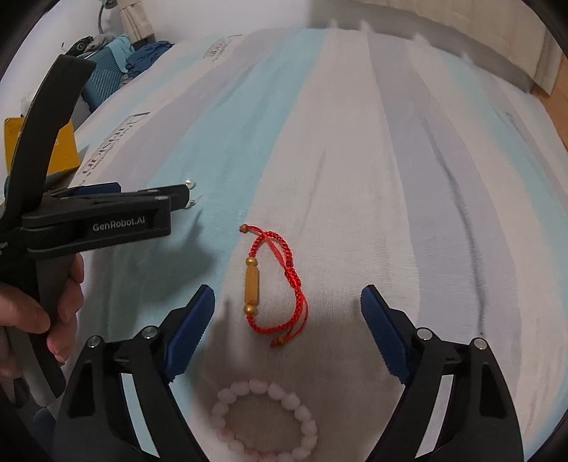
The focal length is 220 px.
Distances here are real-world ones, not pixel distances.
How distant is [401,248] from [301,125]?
0.195 m

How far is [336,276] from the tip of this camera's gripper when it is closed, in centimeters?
4.2

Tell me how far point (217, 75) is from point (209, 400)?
1.978 feet

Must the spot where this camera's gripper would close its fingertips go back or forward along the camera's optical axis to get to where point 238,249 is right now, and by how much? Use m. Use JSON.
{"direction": "forward", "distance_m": 0.041}

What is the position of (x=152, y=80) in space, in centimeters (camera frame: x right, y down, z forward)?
(-47.3, -51.9, 50.4)

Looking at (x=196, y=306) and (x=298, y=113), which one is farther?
(x=298, y=113)

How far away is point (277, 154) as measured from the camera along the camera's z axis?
9.09 inches

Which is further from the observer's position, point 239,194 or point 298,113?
point 298,113

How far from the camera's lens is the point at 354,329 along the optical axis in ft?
0.439

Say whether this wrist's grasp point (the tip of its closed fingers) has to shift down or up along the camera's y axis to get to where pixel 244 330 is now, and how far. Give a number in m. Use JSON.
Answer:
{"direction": "down", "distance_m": 0.031}

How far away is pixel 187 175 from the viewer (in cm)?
22.4

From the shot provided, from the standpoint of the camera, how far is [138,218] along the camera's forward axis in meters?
0.093

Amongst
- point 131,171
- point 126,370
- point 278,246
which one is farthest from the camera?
point 131,171

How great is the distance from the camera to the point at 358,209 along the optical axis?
186 mm

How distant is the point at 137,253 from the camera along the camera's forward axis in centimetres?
17.4

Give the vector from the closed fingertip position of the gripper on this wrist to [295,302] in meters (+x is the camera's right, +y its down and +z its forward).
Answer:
(0.002, 0.013, 0.017)

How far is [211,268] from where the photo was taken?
16.3 cm

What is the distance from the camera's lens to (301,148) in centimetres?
23.4

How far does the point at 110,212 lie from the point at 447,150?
35.9 cm

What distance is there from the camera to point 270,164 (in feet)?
0.730

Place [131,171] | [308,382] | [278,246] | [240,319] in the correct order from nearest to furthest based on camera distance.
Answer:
[308,382] → [240,319] → [278,246] → [131,171]

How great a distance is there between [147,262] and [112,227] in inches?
3.93

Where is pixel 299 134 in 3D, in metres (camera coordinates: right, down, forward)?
(0.012, -0.118, 0.250)

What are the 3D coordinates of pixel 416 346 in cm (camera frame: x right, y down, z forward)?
(4.8, 4.3, 6.4)

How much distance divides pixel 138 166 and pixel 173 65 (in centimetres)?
65.3

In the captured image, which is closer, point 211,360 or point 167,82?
point 211,360

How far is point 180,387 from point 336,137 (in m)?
0.295
